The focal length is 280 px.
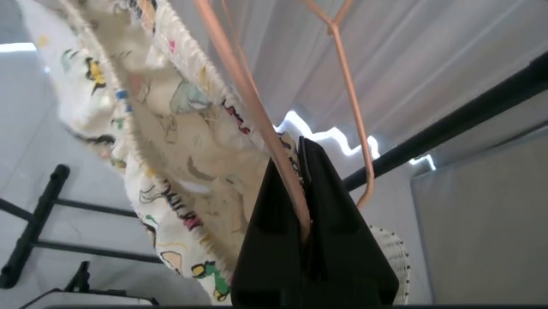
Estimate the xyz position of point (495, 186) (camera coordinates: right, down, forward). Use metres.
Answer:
(0.908, 0.137, 1.110)

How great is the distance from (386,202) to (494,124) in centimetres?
56.4

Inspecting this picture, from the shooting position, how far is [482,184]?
1155 millimetres

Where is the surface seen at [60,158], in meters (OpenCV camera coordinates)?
(-0.779, 0.020, 1.015)

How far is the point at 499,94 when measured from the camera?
197mm

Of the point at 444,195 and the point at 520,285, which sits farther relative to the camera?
the point at 444,195

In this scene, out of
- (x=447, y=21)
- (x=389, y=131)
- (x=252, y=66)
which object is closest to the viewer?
(x=447, y=21)

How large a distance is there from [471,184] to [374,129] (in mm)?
485

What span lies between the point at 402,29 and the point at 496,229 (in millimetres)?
857

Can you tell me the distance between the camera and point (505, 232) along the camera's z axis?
1.043 metres

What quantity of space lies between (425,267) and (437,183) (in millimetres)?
404

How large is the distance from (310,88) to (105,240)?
99.2 cm

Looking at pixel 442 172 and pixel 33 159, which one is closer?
pixel 33 159

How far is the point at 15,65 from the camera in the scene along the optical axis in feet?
3.550

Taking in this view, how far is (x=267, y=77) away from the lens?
3.792 ft

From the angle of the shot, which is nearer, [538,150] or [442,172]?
[538,150]

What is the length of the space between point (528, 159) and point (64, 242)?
1689mm

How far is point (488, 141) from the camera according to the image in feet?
3.911

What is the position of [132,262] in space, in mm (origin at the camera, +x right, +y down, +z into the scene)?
(-484, 379, 958)

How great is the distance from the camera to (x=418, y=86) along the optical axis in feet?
3.600

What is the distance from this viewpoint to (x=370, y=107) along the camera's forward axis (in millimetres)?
1271

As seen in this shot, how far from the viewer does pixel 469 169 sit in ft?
4.008

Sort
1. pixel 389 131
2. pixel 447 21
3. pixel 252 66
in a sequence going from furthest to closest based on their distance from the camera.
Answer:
1. pixel 389 131
2. pixel 252 66
3. pixel 447 21
